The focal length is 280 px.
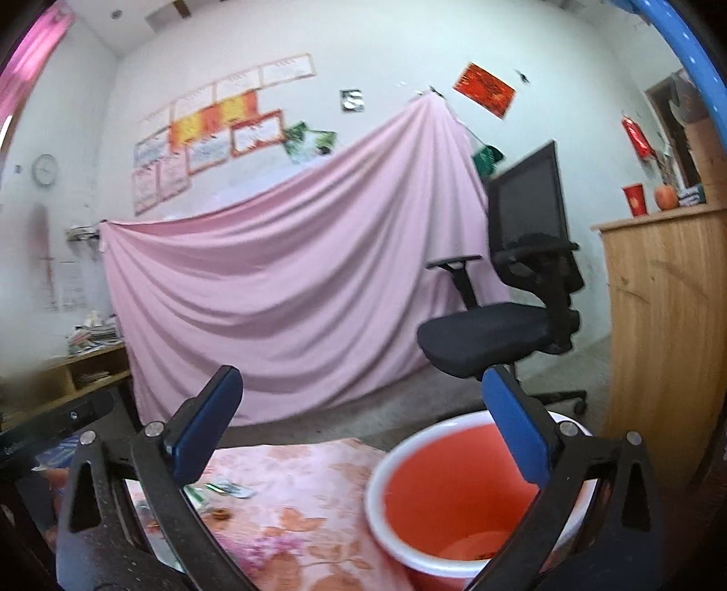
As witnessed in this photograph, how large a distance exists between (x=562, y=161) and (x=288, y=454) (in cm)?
180.7

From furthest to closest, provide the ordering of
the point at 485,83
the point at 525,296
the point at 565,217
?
1. the point at 485,83
2. the point at 525,296
3. the point at 565,217

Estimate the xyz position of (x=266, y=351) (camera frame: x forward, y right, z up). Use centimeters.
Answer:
(108.6, -37.9, -25.0)

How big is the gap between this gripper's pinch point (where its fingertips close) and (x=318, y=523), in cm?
22.3

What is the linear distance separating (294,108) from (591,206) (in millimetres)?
1739

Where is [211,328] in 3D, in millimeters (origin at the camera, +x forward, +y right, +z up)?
(1066, -630, -159)

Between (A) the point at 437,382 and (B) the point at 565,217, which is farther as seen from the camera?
(A) the point at 437,382

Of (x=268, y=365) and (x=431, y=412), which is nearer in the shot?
(x=268, y=365)

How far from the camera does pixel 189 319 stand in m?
1.056

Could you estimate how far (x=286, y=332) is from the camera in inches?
43.31

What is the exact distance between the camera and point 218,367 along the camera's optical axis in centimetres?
106.2

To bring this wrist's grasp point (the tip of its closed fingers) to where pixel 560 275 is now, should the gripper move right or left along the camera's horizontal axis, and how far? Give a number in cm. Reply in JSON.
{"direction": "right", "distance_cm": 44.5}

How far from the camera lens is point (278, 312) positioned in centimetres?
108.2

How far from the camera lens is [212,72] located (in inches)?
43.39

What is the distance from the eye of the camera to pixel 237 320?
106.7cm

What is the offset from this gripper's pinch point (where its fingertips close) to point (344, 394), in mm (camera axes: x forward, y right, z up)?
(963, -61, -391)

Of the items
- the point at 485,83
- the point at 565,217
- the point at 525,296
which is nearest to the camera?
the point at 565,217

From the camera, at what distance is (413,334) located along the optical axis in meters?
1.094

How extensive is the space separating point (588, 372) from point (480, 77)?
1680mm

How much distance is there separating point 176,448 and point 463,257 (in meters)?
1.057

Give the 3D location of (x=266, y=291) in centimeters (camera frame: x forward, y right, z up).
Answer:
(108.8, -37.5, -0.2)

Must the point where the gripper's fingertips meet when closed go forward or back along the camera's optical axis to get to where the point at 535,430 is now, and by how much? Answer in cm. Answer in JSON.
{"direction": "back", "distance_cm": 6.6}

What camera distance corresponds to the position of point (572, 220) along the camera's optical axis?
1.173 metres

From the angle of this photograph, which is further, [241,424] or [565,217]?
[241,424]

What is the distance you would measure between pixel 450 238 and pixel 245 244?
84.6cm

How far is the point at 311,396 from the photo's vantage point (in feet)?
3.558

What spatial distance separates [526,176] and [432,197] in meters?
0.428
